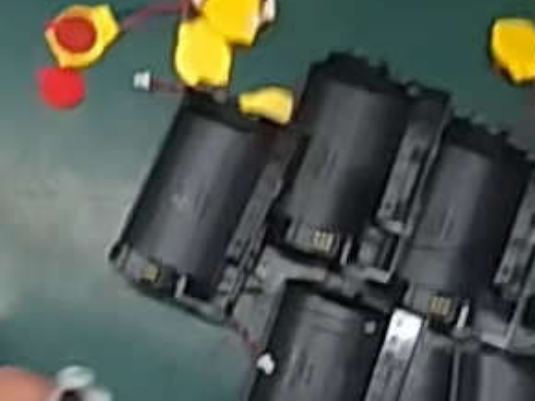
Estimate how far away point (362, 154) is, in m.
0.393
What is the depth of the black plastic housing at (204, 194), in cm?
40.3
